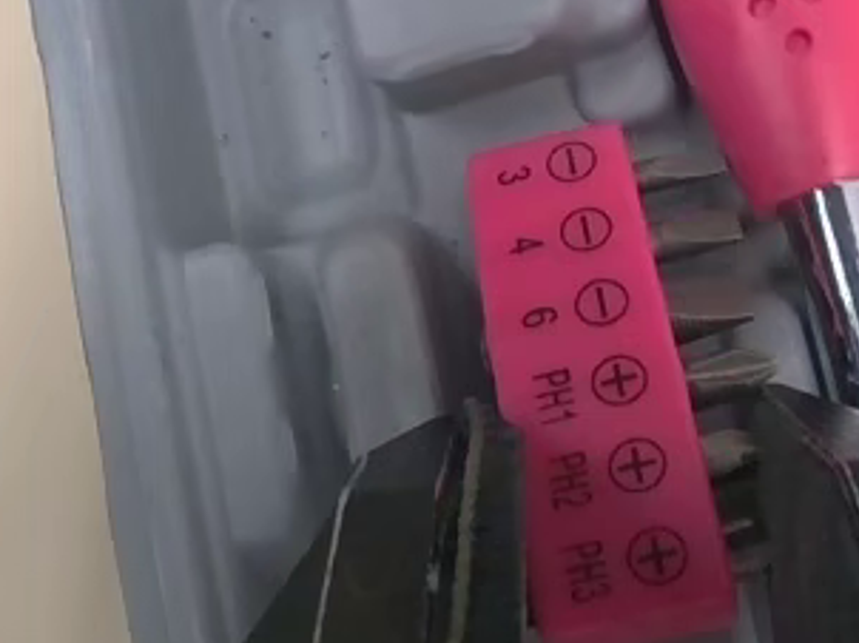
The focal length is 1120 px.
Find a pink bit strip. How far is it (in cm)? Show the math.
Location: (593, 328)
Edges: (500, 409), (684, 373)
Size in pixels = √((684 − 500)² + (409 − 373)²) = 187 px
True size ≈ 1.6 cm
Depth = focal length × true size / size in pixels = 1120 × 1.6 / 187 = 9.6 cm
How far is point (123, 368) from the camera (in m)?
0.11
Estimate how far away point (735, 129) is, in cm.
10.6
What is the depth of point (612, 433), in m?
0.09
